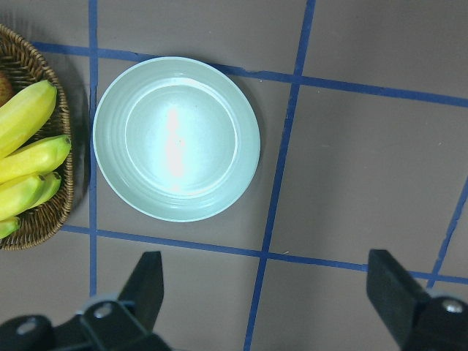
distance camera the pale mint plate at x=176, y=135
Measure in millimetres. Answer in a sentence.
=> Seen from the camera, the pale mint plate at x=176, y=135 lies at a depth of 416 millimeters.
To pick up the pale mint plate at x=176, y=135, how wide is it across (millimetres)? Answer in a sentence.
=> The breadth of the pale mint plate at x=176, y=135 is about 195 millimeters.
